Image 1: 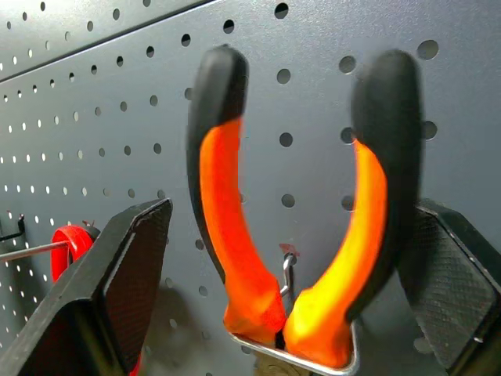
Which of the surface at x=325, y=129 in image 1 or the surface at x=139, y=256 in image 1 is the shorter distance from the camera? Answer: surface at x=139, y=256 in image 1
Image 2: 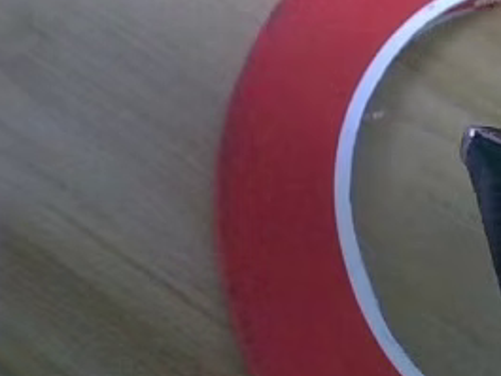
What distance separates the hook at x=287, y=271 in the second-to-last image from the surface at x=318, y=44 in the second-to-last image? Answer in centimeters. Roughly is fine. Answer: 9
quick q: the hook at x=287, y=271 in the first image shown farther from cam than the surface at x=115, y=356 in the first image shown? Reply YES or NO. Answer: YES.
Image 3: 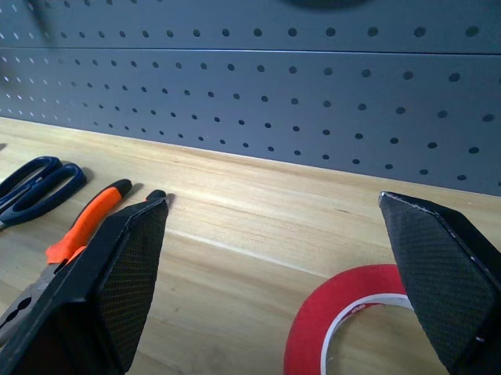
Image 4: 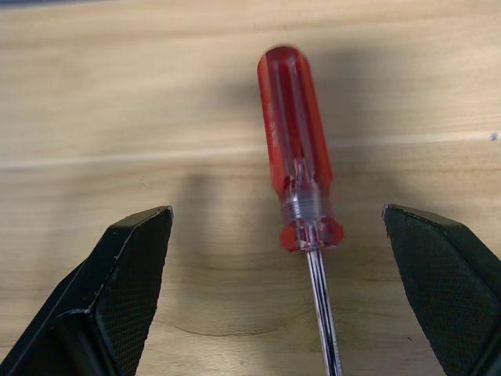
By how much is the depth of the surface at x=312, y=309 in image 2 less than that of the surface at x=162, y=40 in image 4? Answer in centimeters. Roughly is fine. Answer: 5
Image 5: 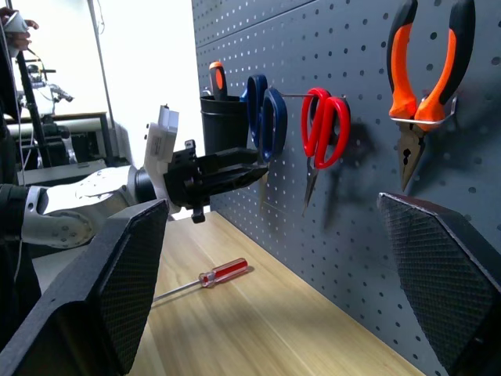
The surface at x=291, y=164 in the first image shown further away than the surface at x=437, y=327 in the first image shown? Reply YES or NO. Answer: YES.
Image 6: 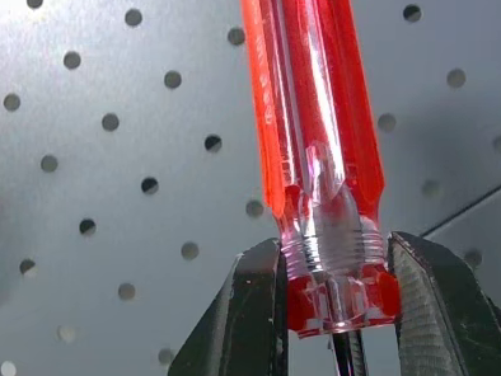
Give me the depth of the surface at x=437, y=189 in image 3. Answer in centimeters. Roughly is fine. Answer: 23
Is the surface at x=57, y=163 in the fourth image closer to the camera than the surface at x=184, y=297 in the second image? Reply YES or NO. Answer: NO.
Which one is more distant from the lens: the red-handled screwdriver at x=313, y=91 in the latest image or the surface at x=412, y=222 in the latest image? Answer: surface at x=412, y=222 in the latest image
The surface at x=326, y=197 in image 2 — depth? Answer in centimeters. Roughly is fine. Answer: 12
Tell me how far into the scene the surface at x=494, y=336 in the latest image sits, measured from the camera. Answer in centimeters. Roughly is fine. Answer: 6
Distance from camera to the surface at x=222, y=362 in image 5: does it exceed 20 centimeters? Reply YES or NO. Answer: YES.
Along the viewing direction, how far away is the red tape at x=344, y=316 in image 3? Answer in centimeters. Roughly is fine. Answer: 17
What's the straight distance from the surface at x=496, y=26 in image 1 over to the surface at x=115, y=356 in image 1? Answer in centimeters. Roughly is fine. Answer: 13
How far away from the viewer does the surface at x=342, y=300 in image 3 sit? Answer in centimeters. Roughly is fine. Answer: 17
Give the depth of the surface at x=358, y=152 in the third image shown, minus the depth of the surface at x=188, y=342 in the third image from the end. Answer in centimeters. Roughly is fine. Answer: 13
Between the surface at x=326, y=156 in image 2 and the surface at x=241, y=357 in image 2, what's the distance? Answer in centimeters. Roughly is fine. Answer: 3
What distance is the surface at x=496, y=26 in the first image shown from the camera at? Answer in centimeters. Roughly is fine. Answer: 9
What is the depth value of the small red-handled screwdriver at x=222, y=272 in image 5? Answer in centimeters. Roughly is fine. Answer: 52
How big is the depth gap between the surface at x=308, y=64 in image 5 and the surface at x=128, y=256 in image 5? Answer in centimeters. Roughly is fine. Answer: 31
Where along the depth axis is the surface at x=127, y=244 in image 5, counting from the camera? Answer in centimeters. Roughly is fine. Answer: 7
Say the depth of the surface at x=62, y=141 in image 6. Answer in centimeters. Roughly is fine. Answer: 21
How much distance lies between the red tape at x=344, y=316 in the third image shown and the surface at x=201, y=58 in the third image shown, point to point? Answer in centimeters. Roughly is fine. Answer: 21
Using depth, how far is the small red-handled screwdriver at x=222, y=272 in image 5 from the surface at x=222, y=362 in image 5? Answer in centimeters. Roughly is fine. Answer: 17
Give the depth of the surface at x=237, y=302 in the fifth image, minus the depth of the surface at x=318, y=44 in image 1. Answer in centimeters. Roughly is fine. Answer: 34
